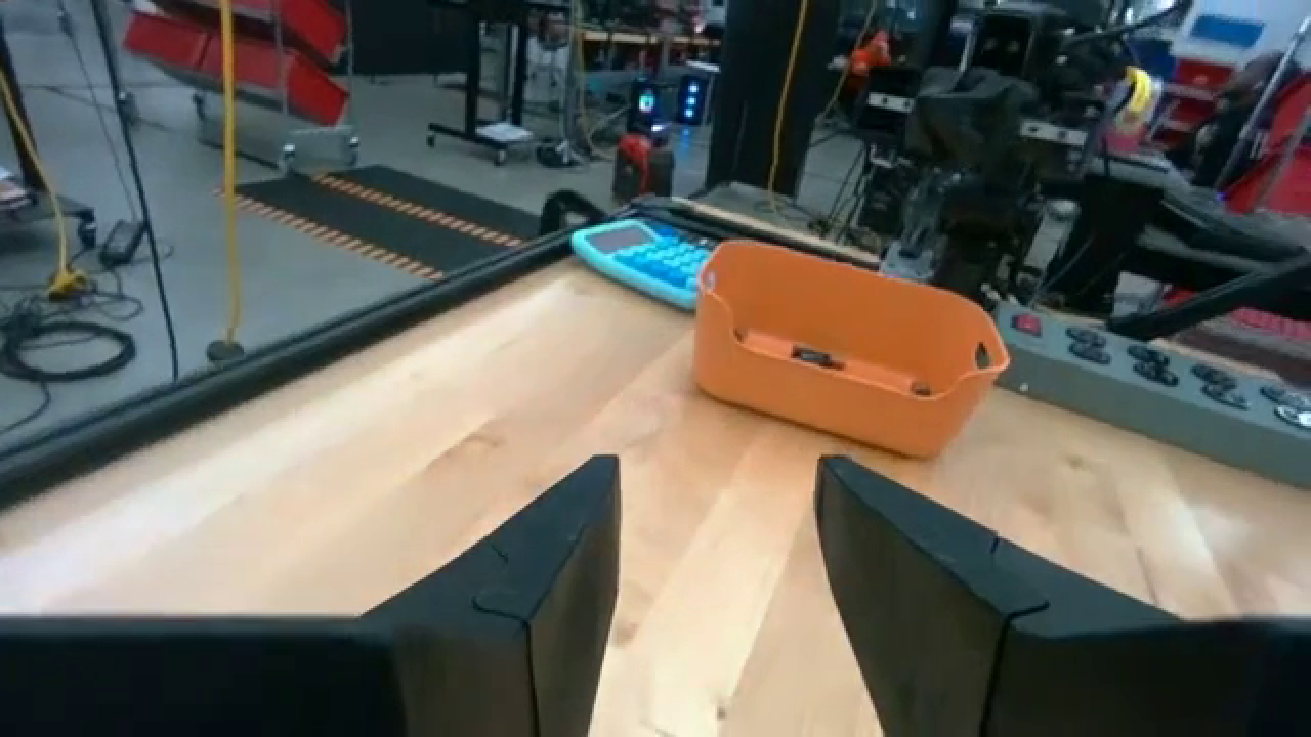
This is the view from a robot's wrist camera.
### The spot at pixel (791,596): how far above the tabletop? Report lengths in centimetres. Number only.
0.0

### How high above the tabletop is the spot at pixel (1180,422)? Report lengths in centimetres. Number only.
2.1

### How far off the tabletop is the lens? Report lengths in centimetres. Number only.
23.5

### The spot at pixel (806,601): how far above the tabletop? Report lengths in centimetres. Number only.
0.0

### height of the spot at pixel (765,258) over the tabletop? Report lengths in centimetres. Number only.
7.3

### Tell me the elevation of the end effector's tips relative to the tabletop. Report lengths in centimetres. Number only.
16.8

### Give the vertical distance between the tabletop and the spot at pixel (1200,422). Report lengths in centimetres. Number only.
2.6

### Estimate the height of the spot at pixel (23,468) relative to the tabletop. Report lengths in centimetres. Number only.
1.8

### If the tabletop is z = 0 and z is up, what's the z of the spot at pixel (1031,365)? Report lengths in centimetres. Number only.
2.7

